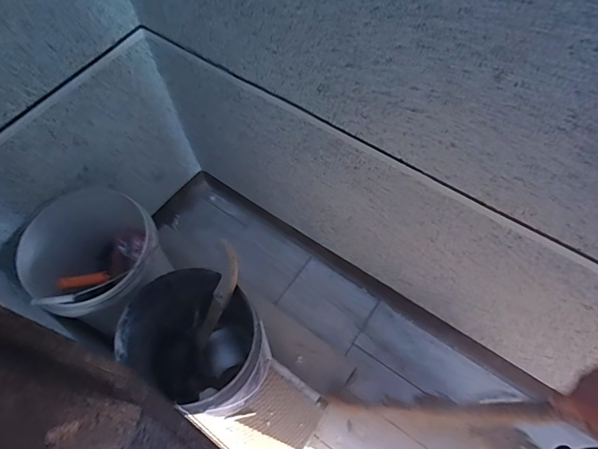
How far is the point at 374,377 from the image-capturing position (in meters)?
1.233

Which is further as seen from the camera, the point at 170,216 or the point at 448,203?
the point at 170,216

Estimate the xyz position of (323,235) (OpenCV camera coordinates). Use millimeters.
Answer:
(72, 32, 1250)

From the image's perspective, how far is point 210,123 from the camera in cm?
115.2

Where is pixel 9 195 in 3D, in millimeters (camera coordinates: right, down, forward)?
(-642, -65, 947)

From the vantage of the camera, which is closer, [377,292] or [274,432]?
[274,432]

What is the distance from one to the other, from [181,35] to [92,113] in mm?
298

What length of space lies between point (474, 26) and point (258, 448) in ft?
3.509

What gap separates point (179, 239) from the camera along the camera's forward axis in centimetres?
146.8

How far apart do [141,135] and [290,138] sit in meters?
0.472

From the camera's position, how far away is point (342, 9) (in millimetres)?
601

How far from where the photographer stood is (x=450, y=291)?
103.5cm

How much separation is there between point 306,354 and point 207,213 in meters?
0.607

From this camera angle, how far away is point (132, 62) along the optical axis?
1.036 m

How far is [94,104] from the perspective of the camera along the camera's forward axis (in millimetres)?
1006

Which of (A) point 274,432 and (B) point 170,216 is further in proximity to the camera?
(B) point 170,216

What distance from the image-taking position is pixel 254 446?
111.7cm

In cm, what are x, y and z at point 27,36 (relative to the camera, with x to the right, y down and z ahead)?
(-51.3, -35.5, 80.7)

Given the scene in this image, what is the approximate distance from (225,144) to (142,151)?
237 millimetres

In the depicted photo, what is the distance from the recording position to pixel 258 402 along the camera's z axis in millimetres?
1136

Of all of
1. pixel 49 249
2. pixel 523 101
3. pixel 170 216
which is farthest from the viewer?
pixel 170 216

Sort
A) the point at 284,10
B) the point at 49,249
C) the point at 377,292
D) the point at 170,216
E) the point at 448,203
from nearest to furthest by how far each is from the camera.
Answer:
the point at 284,10 < the point at 448,203 < the point at 49,249 < the point at 377,292 < the point at 170,216

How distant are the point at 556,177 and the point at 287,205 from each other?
75.7 centimetres
